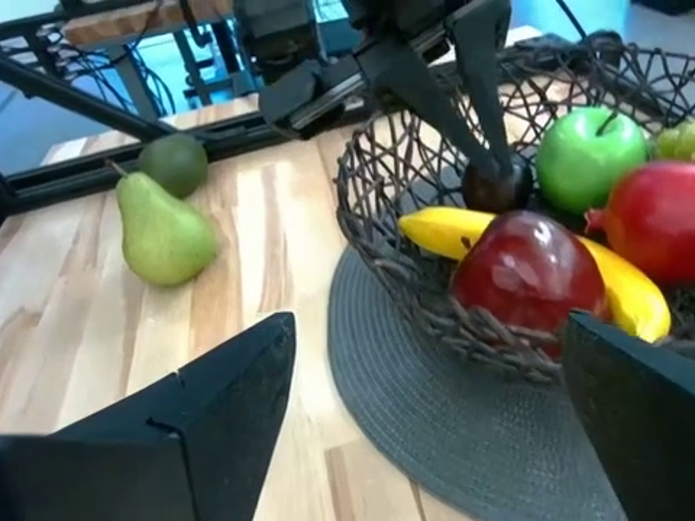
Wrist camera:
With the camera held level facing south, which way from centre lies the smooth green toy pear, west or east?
east

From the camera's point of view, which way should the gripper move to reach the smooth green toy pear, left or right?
left

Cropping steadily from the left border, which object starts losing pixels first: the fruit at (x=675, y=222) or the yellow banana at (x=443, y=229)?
the yellow banana

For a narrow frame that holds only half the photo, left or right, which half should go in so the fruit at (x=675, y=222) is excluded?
left

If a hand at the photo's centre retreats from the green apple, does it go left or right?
left

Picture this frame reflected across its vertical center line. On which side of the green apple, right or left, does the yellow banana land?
right

